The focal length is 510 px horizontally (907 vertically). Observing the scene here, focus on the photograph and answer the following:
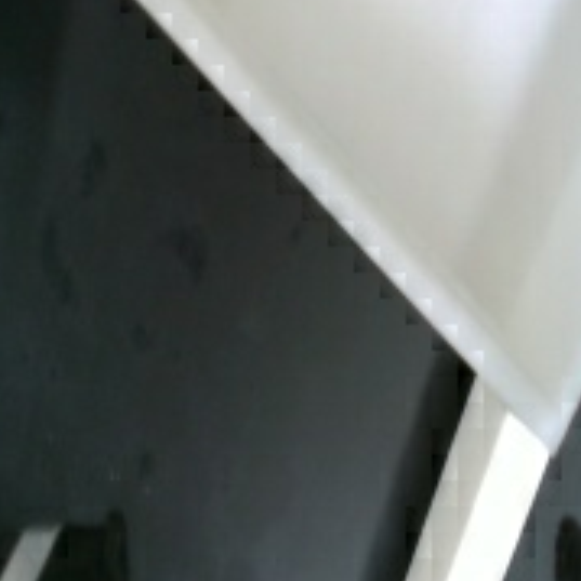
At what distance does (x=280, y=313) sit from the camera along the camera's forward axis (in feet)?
0.73

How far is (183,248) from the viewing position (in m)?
0.22

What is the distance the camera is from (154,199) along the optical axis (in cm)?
21.4

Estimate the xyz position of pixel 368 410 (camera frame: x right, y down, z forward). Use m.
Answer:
(0.035, 0.030, 0.228)

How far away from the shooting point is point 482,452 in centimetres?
20.5

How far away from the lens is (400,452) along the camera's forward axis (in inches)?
9.11

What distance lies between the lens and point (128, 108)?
0.685ft

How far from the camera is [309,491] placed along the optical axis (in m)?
0.23

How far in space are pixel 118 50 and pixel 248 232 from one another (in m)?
0.07

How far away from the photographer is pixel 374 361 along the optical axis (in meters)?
0.23

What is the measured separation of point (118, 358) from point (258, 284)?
0.209 feet

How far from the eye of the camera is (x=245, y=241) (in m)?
0.22

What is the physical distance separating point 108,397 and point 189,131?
7.6 cm

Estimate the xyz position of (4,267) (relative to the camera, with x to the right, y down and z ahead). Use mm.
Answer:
(-120, -5, 220)

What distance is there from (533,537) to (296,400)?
117 millimetres

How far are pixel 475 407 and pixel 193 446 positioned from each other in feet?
0.41

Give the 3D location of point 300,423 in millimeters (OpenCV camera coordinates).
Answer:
(4, 34, 230)

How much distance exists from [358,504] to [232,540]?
5.9cm
